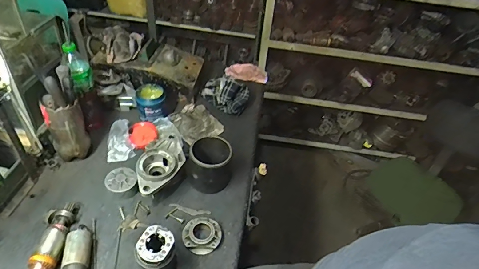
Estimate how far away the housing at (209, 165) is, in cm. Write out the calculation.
Edges: (209, 136), (209, 194)
Physical size ~ 15.4 cm
Size in the image = 194 - 136 = 58 px
Focal length ~ 330 px
Distance from the camera = focal length * physical size / size in the image = 330 * 15.4 / 58 = 87.6 cm
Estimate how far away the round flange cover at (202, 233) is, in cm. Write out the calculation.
Edges: (181, 236), (222, 236)
Physical size ~ 9.7 cm
Size in the image = 222 - 181 = 41 px
Distance from the camera = focal length * physical size / size in the image = 330 * 9.7 / 41 = 78.1 cm
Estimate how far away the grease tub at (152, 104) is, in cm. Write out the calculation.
Edges: (150, 83), (150, 121)
Physical size ~ 12.0 cm
Size in the image = 121 - 83 = 38 px
Distance from the camera = focal length * physical size / size in the image = 330 * 12.0 / 38 = 104.2 cm
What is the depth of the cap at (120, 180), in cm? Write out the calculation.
Edges: (103, 182), (137, 182)
Physical size ~ 8.6 cm
Size in the image = 137 - 103 = 34 px
Distance from the camera = focal length * physical size / size in the image = 330 * 8.6 / 34 = 83.5 cm
